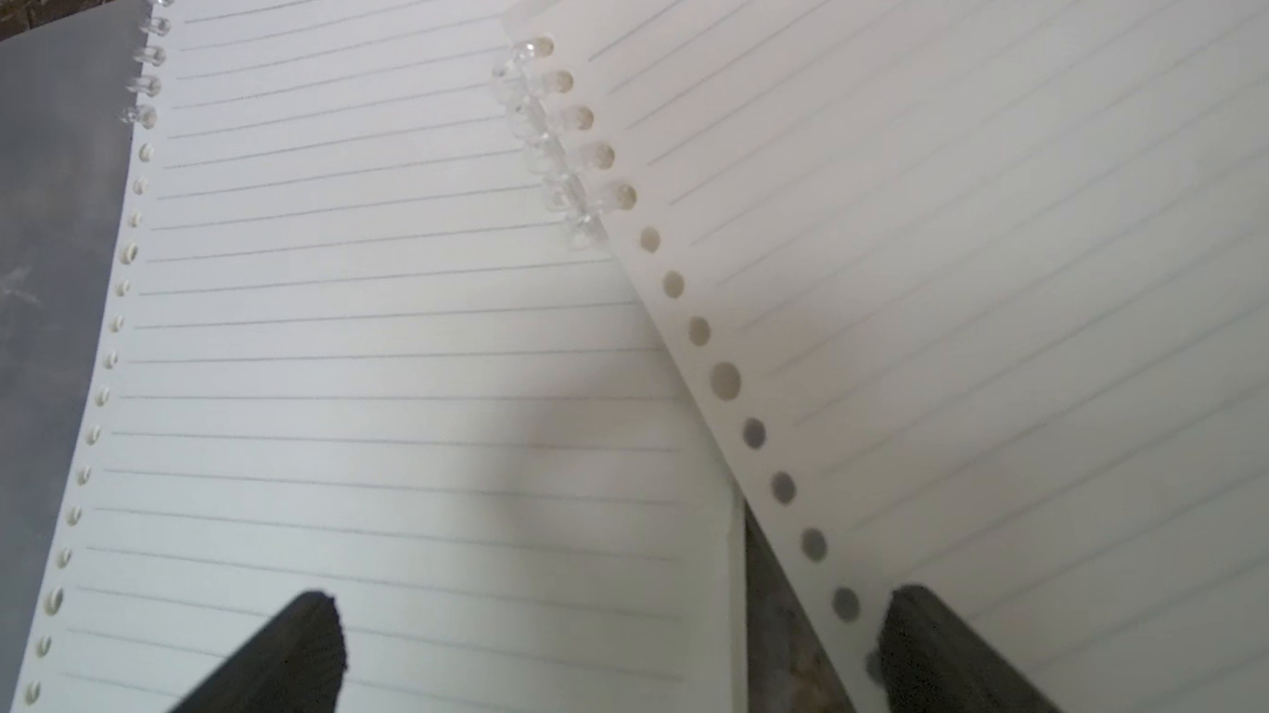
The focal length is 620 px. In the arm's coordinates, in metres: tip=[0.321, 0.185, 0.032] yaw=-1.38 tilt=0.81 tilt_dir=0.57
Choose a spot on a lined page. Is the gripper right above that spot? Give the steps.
Lined page: at (1044, 95)
Going straight down, the gripper lands at: (656, 595)
Offset right in the image ≈ 0.074 m
Offset up in the image ≈ 0.082 m
Image right, in the arm's axes = (cos(yaw), sin(yaw)) = (cos(-1.38), sin(-1.38)) = (0.190, -0.982)
Image up, in the arm's axes = (-sin(yaw), cos(yaw)) = (0.982, 0.190)
Move = offset right × image right + offset up × image up = 0.074 × (0.190, -0.982) + 0.082 × (0.982, 0.190) = (0.095, -0.057) m
Target = tip + move = (0.321, 0.185) + (0.095, -0.057) = (0.416, 0.128) m
Length of the move = √(0.095² + (-0.057)²) = 0.111 m
Lined up (within 0.02 m)? 0.111 ≥ 0.02, so no
